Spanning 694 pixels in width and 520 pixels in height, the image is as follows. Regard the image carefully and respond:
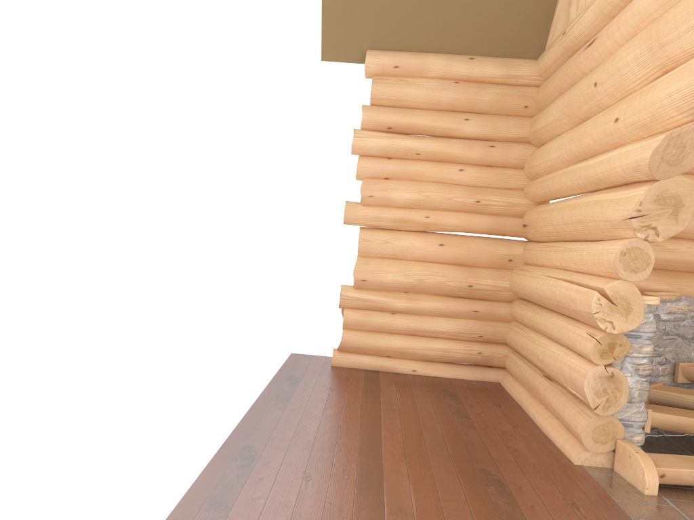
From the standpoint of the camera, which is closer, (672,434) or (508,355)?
(672,434)

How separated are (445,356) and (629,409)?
327cm

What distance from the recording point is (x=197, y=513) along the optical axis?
12.2 feet

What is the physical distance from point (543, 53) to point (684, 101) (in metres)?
4.25

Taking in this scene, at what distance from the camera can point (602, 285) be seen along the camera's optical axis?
5.15 m

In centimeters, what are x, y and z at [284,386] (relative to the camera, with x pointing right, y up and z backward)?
(-73, -148, -704)

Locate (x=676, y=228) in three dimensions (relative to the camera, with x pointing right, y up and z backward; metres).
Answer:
(2.62, 0.25, -4.78)

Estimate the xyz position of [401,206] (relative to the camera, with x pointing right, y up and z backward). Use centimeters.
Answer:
(75, 74, -826)

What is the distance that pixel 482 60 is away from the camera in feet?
26.4

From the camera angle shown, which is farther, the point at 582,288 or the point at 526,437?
the point at 526,437

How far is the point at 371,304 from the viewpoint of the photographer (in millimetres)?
8290

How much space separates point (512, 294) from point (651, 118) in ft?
13.1

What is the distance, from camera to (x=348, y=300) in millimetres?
8317

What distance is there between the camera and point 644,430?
5302 millimetres

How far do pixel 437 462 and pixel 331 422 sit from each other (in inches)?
48.8

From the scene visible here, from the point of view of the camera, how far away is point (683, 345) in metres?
6.31

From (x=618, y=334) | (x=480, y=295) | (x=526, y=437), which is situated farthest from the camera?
(x=480, y=295)

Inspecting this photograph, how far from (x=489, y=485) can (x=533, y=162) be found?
448 centimetres

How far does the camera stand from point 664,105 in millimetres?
4193

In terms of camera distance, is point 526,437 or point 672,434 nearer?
point 526,437

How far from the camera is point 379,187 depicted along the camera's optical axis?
26.9 feet

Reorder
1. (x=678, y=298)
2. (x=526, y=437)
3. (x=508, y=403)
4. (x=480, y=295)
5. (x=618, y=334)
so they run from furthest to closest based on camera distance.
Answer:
(x=480, y=295)
(x=508, y=403)
(x=678, y=298)
(x=526, y=437)
(x=618, y=334)

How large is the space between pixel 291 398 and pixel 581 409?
2.94 metres
